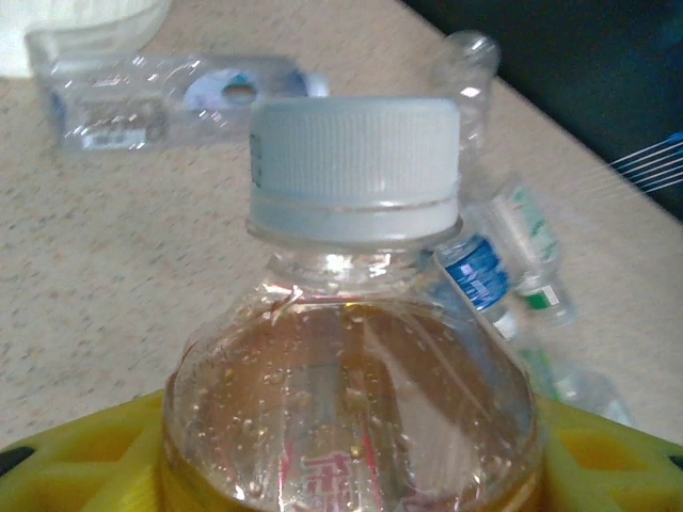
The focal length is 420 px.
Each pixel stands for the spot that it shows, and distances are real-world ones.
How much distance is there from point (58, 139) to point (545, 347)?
18.70 inches

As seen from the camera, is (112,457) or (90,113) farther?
(90,113)

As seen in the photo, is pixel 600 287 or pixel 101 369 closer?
pixel 101 369

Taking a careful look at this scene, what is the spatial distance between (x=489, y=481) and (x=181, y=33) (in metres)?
0.346

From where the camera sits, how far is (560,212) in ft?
1.744

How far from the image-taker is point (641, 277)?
2.000 ft

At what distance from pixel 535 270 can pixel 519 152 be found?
7.58 inches

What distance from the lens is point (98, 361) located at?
0.764 ft

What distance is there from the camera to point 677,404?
0.576 meters

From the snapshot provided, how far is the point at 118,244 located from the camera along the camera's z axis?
25.2 cm

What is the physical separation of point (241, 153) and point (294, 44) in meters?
0.124

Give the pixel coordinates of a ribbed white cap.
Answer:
[354, 165]

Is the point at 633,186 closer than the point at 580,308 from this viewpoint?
No

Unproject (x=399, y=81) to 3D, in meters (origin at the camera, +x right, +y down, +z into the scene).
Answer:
(0.060, -0.178, 0.423)

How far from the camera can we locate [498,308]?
358 millimetres

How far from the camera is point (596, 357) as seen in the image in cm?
49.7

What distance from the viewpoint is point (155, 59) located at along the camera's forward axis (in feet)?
0.855

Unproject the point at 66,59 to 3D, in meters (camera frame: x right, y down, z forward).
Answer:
(-0.144, -0.103, 0.216)
